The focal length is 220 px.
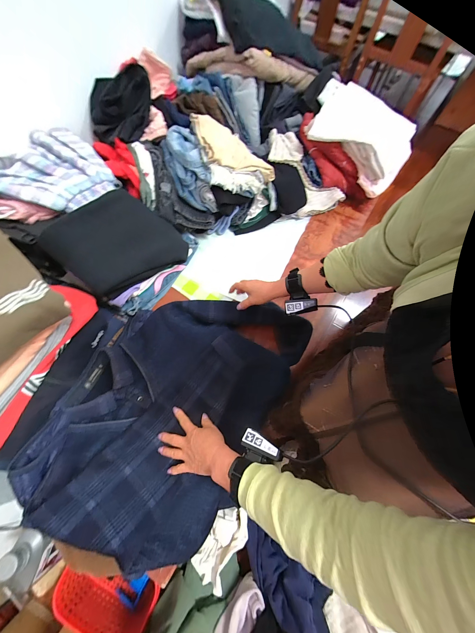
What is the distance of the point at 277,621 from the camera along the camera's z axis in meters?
0.55

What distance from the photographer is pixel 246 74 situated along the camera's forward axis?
28.57 inches

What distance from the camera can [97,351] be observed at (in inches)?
20.79

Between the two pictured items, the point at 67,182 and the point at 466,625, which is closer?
the point at 466,625

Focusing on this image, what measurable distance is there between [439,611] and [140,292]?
2.088 ft

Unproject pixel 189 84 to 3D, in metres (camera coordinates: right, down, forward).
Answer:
(-0.146, -0.703, 0.682)

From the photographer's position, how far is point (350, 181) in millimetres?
796

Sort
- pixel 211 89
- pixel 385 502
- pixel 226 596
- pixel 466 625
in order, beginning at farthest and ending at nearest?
1. pixel 211 89
2. pixel 226 596
3. pixel 385 502
4. pixel 466 625

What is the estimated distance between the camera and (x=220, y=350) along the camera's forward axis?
529 mm

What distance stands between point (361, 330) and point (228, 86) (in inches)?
33.46

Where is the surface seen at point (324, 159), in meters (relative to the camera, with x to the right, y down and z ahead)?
(0.288, -0.518, 0.741)

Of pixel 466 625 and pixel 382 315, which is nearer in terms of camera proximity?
pixel 466 625

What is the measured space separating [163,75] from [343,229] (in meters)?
0.80

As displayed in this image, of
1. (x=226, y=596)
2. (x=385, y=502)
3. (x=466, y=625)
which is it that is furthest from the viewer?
(x=226, y=596)

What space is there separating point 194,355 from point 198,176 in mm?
480

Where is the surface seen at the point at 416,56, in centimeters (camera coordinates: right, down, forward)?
(87.8, -127.2, 110.1)

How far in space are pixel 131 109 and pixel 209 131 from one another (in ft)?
0.74

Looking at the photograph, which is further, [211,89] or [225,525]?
[211,89]

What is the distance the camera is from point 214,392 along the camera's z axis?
20.13 inches

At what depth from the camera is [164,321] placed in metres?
0.56

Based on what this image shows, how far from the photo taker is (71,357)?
498 mm

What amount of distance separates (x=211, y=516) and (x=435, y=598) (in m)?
0.46

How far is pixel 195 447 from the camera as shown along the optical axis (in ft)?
1.37
